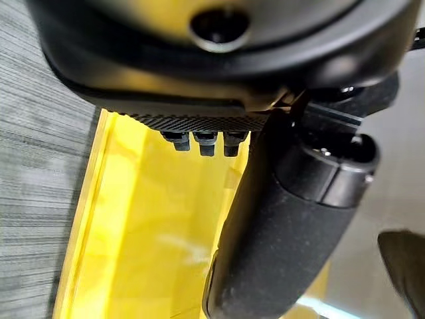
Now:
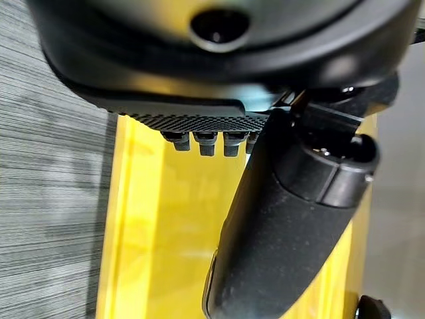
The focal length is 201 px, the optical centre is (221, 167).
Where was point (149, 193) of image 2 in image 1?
[130, 160]
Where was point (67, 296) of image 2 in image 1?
[34, 260]
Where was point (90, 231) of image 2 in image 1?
[67, 198]
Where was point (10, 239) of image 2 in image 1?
out of view
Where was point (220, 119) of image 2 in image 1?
on the gripper
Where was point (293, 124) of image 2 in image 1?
on the gripper
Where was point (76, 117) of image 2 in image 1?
hidden
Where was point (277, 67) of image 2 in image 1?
on the gripper
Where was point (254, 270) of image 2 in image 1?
on the gripper
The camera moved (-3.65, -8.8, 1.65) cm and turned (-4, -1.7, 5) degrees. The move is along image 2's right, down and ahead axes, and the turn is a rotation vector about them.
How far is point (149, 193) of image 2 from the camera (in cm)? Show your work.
Same point in image 1: (130, 160)
Lens distortion: small
Without the rotation = (130, 160) rotated by (4, 1.7, -5) degrees = (136, 154)
Disparity in y = 154 − 193 = -39 px
Pixels from centre = 154 − 167 = -13 px
Depth = (focal length × move down − pixels from centre × move ahead) ÷ disparity = (201 × (-8.8) − (-13) × 1.65) ÷ (-39) = (-1768.8 − (-21.45)) ÷ (-39) = -1747.35 ÷ (-39) = 44.8 cm
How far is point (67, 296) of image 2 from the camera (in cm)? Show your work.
Same point in image 1: (34, 260)
Lens distortion: small
Without the rotation = (34, 260) rotated by (4, 1.7, -5) degrees = (58, 256)
Disparity in y = 256 − 296 = -40 px
Pixels from centre = 256 − 167 = 89 px
Depth = (focal length × move down − pixels from centre × move ahead) ÷ disparity = (201 × (-8.8) − 89 × 1.65) ÷ (-40) = (-1768.8 − 146.85) ÷ (-40) = -1915.65 ÷ (-40) = 47.9 cm
